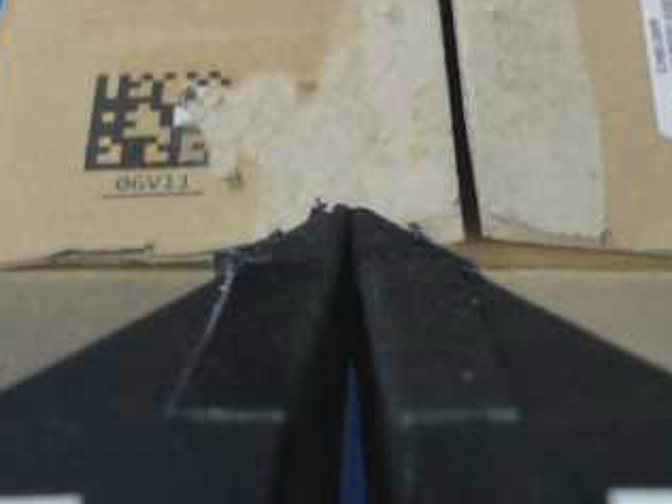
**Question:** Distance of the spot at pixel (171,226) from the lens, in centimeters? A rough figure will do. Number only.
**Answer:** 27

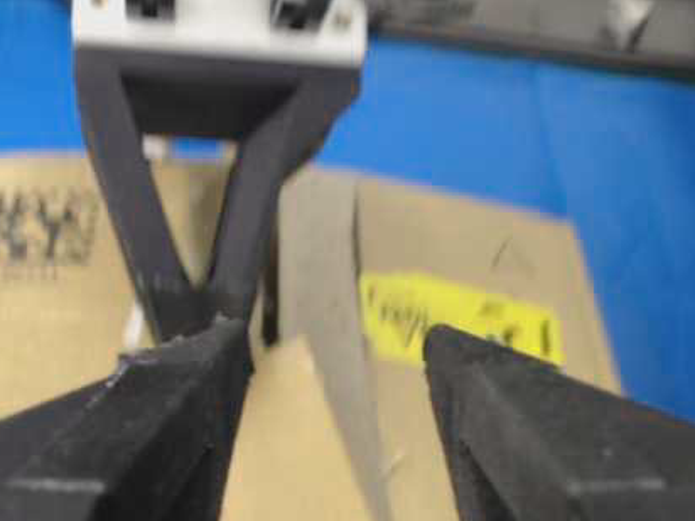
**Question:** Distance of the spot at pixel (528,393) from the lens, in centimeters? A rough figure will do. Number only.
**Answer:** 12

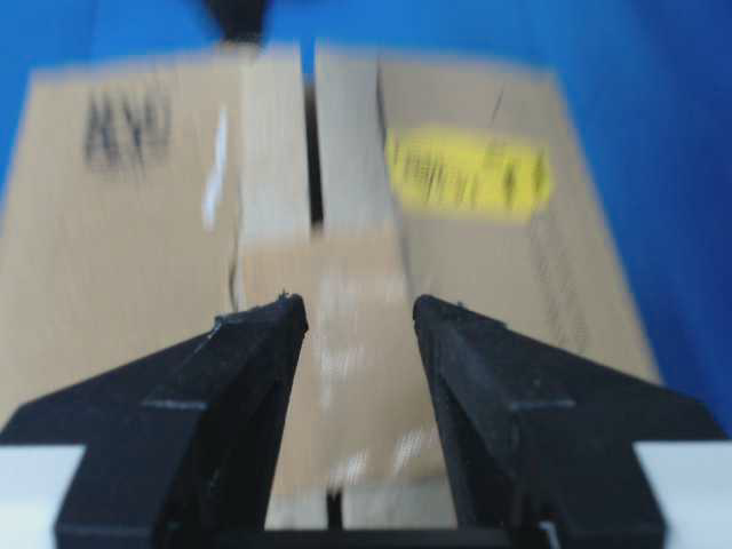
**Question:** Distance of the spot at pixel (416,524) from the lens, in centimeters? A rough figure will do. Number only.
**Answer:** 19

